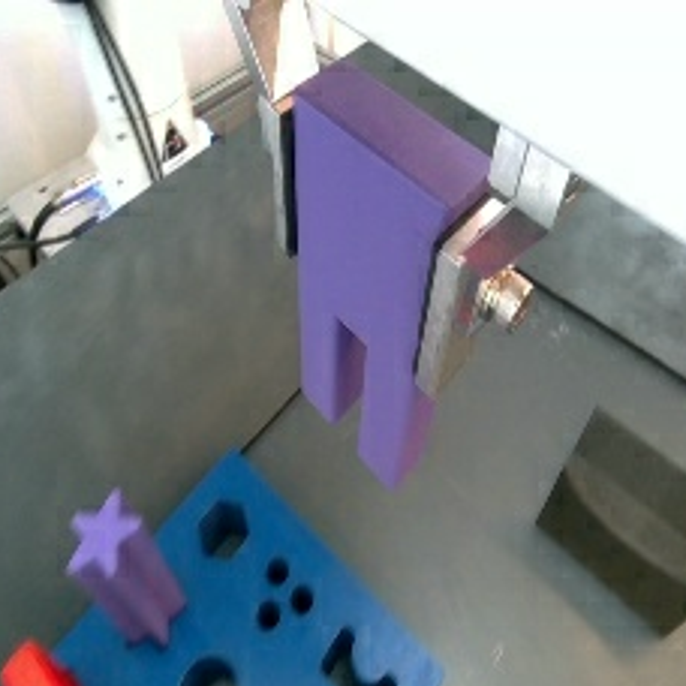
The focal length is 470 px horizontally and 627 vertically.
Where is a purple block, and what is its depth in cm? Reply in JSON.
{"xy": [118, 561], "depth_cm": 27.9}
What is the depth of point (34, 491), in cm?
37.9
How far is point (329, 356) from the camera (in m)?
0.18
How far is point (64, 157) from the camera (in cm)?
80.2
